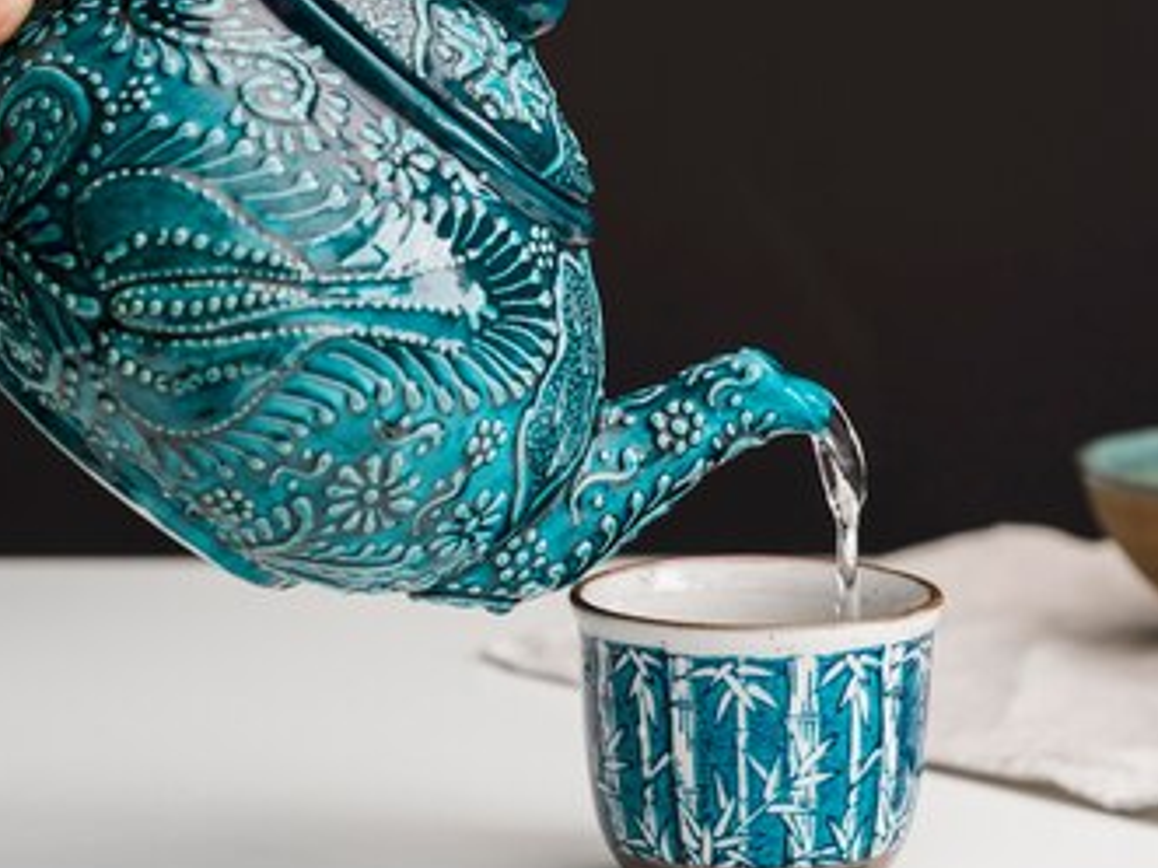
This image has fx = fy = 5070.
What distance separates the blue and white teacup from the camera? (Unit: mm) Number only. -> 1003
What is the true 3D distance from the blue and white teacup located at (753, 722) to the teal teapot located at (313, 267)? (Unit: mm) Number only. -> 141
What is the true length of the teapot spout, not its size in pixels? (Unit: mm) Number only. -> 84
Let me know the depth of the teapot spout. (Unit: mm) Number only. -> 1007
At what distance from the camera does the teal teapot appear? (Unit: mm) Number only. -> 934
